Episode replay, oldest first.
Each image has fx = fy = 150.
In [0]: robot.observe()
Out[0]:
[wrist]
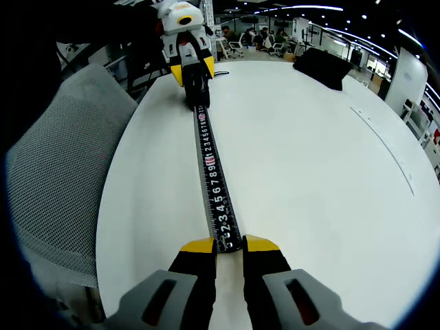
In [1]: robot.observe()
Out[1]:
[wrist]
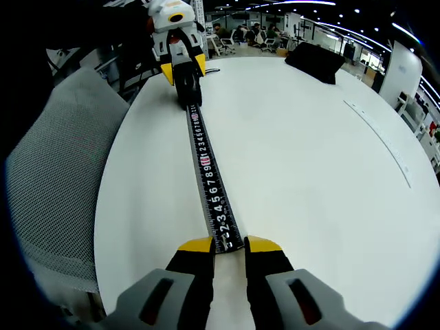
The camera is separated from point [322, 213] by 5.2 in.
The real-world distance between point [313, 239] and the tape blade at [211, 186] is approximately 4.9 in.
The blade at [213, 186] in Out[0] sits 5.9 in from the camera.
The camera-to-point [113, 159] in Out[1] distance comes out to 7.9 in.
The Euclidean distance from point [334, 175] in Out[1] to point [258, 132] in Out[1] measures 5.1 in.
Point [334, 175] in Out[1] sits 6.2 in from the camera.
